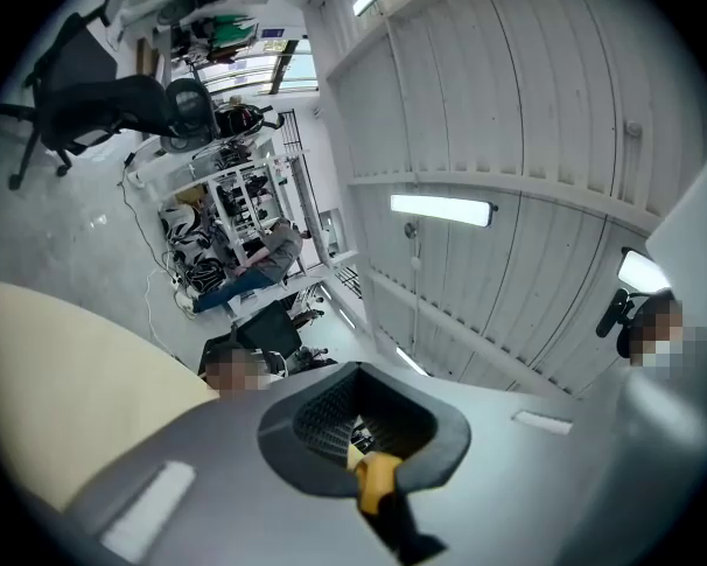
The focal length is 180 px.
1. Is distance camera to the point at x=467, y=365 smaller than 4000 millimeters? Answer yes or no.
Yes.
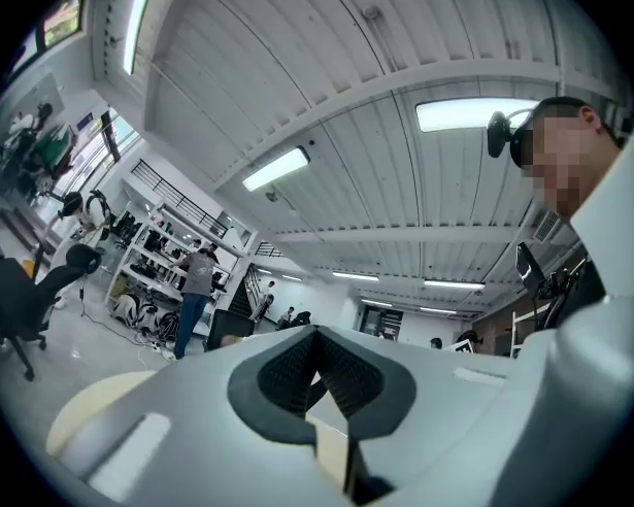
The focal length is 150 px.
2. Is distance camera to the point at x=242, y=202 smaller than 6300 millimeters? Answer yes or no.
Yes.
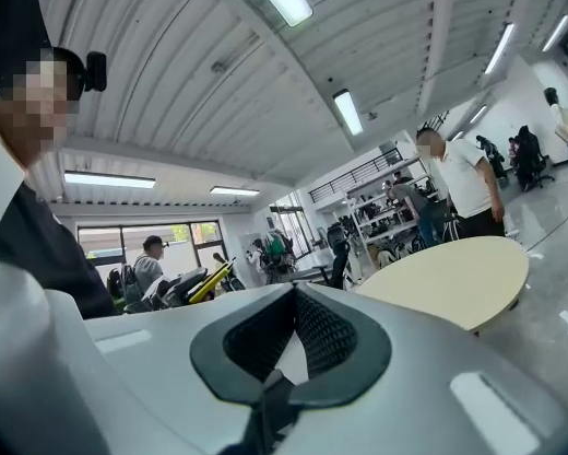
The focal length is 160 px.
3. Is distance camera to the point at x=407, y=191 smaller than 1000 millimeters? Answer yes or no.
No.
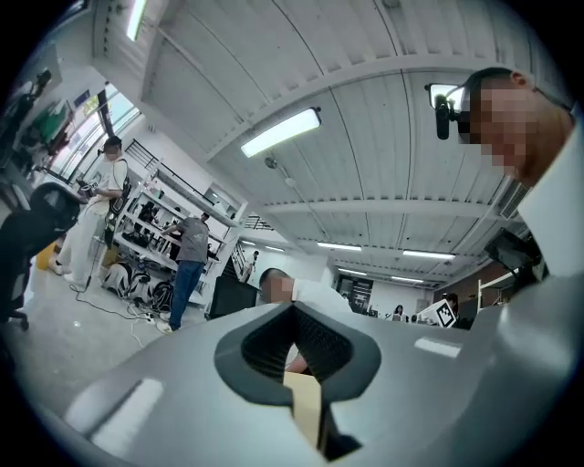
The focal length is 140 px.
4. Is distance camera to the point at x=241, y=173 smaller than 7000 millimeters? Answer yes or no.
Yes.
